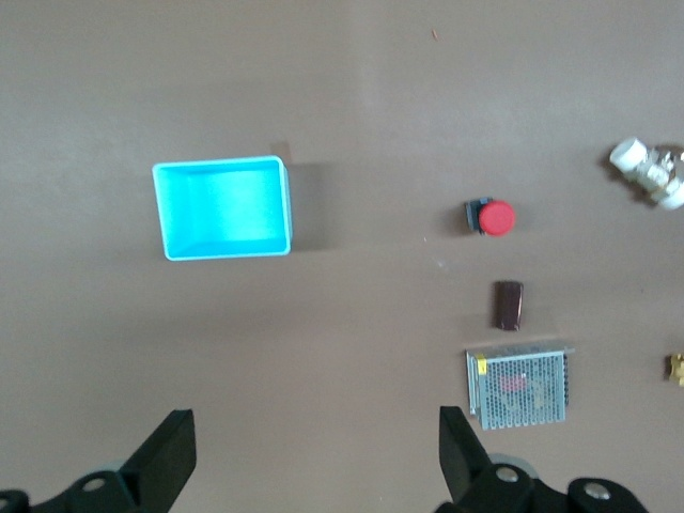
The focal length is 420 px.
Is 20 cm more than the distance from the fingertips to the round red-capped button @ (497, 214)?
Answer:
Nope.
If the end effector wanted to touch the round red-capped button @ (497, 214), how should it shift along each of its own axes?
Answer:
Right by 17.6 cm / up by 8.8 cm / forward by 29.7 cm.
